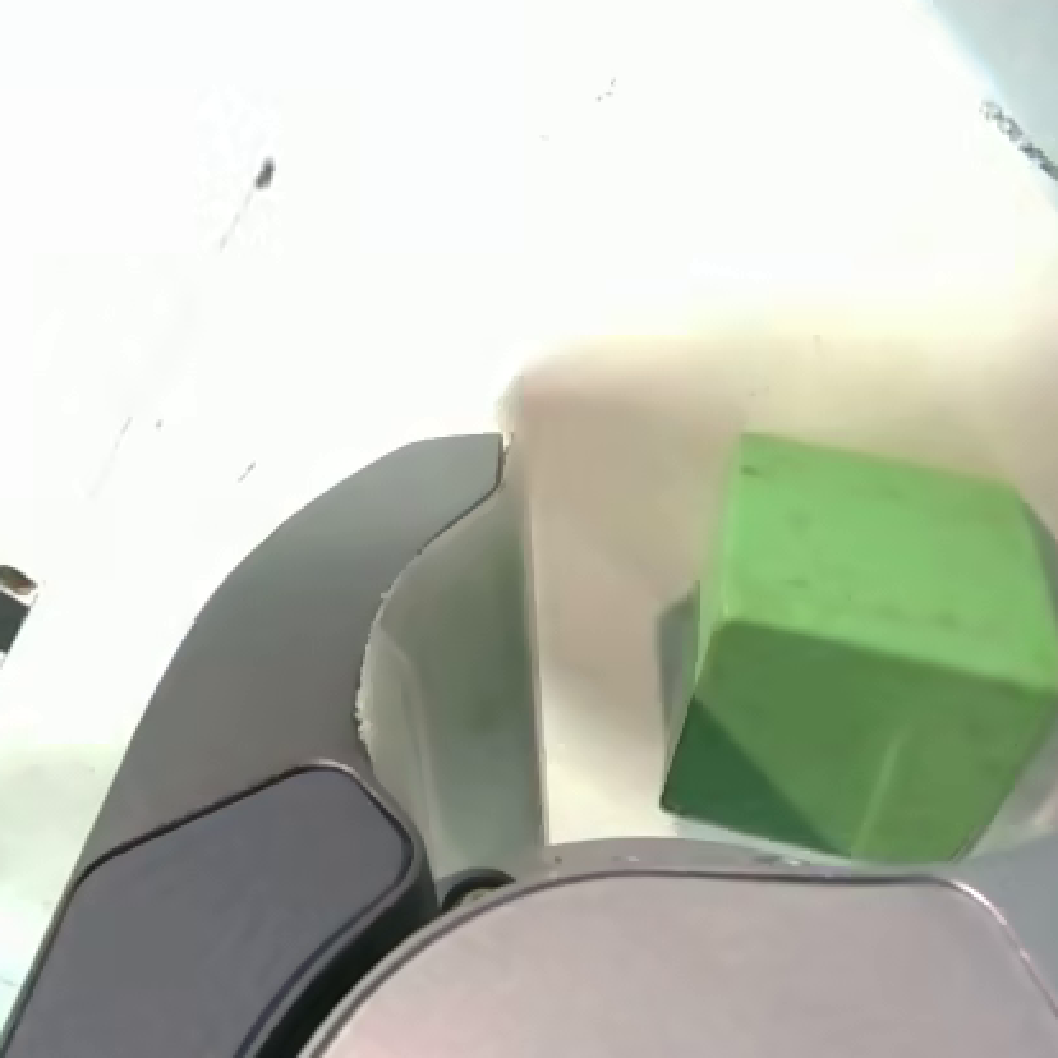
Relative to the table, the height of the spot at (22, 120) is 0.0 cm.
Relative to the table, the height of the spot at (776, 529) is 3.0 cm.
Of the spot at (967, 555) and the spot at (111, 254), the spot at (967, 555) is higher.
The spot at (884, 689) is 4.7 cm above the table.
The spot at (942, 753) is 4.8 cm above the table.
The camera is 12.7 cm above the table.
